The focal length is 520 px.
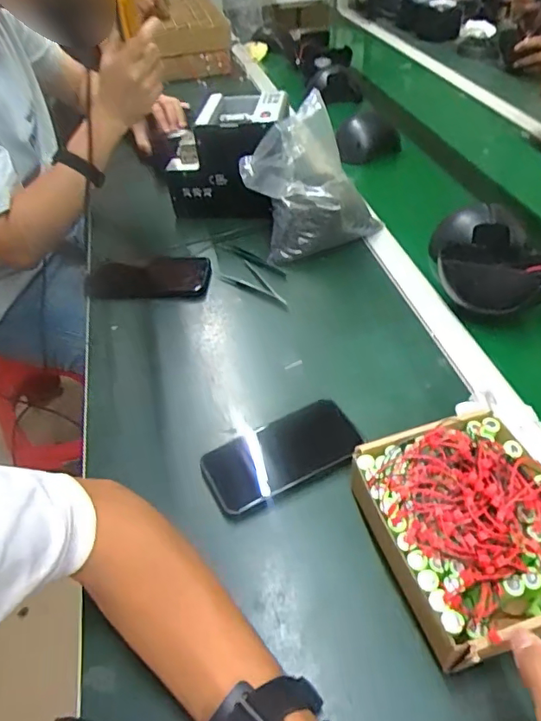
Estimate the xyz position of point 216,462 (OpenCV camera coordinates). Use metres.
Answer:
(-0.050, 0.095, 0.485)

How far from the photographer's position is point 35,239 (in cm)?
81.5

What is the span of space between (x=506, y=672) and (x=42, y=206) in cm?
82.3

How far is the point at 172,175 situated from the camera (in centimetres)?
80.6

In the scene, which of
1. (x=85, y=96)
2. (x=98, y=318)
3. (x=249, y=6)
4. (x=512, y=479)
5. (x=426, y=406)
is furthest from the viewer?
(x=249, y=6)

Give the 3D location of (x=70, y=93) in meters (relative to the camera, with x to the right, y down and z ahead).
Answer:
(-0.420, -0.560, 1.092)

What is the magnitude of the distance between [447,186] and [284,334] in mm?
550

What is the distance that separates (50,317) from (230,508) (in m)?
0.659

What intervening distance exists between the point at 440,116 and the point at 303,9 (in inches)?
35.96

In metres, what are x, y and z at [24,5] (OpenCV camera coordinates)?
(-0.416, -0.600, 0.881)

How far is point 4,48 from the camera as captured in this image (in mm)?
952

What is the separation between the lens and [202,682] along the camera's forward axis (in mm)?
327

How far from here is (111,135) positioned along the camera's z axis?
2.875 ft

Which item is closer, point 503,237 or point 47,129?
point 503,237

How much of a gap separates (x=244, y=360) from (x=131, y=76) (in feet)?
1.595

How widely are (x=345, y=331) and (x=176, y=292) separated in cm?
23.8

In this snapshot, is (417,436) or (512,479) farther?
(417,436)

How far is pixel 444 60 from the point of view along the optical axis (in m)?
1.480

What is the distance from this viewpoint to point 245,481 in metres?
0.465

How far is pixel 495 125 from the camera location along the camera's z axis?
4.752 feet

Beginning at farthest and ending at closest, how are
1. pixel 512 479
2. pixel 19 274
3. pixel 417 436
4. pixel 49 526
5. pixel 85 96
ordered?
pixel 85 96
pixel 19 274
pixel 417 436
pixel 512 479
pixel 49 526

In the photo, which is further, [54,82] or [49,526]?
[54,82]

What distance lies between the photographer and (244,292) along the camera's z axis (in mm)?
695
